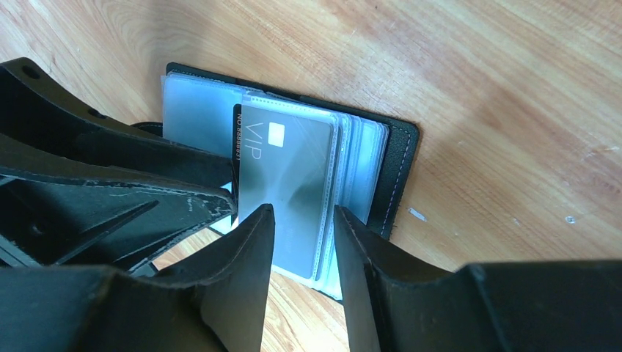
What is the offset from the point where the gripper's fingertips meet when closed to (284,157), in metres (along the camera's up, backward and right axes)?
(0.026, -0.003, -0.005)

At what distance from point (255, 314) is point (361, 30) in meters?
0.116

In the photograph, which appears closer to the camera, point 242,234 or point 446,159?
point 242,234

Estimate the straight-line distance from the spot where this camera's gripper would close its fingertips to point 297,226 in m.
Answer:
0.014

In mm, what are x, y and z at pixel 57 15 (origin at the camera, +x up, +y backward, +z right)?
(128, -251, -201)

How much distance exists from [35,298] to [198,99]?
0.154m

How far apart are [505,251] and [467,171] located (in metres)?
0.036

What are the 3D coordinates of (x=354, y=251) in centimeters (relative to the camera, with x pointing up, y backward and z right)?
(-2.4, -9.8, 1.5)

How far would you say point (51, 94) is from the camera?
0.153 meters

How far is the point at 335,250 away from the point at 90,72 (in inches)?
9.43

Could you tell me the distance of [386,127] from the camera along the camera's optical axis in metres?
0.133

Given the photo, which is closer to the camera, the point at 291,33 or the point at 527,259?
the point at 527,259

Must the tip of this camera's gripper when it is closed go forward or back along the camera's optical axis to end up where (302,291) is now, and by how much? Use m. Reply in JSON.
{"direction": "forward", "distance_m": 0.043}

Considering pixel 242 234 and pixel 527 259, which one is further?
pixel 527 259

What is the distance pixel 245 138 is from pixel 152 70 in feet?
0.330

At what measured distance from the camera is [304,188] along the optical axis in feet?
0.499

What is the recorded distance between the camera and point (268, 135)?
15.2 centimetres

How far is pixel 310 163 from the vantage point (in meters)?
0.147

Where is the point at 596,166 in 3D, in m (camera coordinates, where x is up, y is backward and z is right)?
(0.002, -0.104, 0.096)

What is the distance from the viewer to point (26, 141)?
0.150m

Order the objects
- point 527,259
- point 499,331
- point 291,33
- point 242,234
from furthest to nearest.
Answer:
1. point 291,33
2. point 527,259
3. point 242,234
4. point 499,331

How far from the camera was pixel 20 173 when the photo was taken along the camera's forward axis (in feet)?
0.373

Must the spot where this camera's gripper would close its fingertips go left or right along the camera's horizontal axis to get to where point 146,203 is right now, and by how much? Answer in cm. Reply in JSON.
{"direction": "left", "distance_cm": 6.6}

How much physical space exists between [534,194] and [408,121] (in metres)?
0.053

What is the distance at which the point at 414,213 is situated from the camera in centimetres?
14.1

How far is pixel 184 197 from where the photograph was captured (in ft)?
0.470

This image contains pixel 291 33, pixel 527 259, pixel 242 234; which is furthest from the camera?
pixel 291 33
